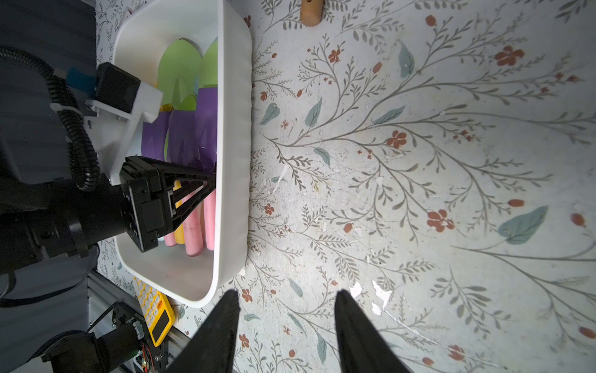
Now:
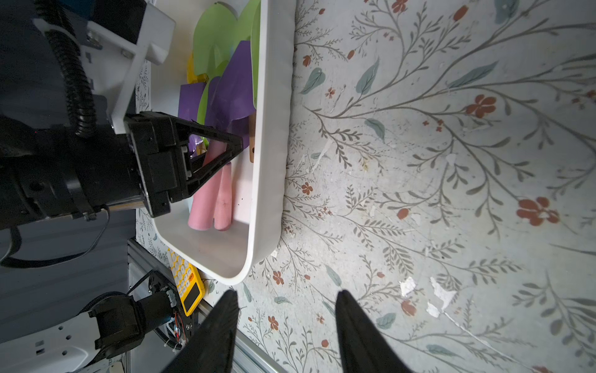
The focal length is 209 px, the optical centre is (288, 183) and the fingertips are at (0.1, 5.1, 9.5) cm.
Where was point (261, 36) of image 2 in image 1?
[219, 84]
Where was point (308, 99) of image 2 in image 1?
[267, 130]
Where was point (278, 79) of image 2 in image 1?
[238, 115]
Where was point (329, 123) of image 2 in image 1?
[285, 151]
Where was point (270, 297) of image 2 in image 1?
[240, 316]
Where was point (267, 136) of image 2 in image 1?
[229, 165]
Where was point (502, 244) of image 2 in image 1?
[420, 248]
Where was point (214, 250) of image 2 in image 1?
[182, 274]
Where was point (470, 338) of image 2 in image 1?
[404, 330]
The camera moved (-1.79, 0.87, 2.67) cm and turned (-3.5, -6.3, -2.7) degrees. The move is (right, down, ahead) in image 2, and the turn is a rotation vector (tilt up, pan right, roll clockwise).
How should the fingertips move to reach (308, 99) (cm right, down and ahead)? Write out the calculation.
In image 1: (267, 130)
Lens distortion: small, but non-square pixels can throw off triangulation
Depth by eye: about 24.1 cm
Right of the camera: about 2.3 cm
Down from the camera: about -8.9 cm
From the fingertips = (right, down, depth) - fingertips = (2.3, -8.9, 24.1) - (0.1, 5.1, 9.5) = (2.2, -14.0, 14.6) cm
Would the fingertips close on that exact spot? no
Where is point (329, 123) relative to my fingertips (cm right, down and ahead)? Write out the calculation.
In image 1: (285, 151)
Lens distortion: small
With the camera's turn undone = (285, 151) rotated by (3.5, 6.3, 2.7) degrees = (310, 138)
Disparity in x = 310 - 329 = -19 px
Pixels from centre = 310 - 288 = 22 px
Depth = (focal length * move right - pixels from centre * move ahead) / disparity = (209 * (-1.79) - 22 * 2.67) / (-19) = (-374.11 - 58.74) / (-19) = -432.85 / (-19) = 22.8 cm
Right of the camera: about 4.5 cm
Down from the camera: about -6.0 cm
From the fingertips = (right, down, depth) - fingertips = (4.5, -6.0, 22.8) - (0.1, 5.1, 9.5) = (4.4, -11.1, 13.3) cm
Would the fingertips close on that exact spot? no
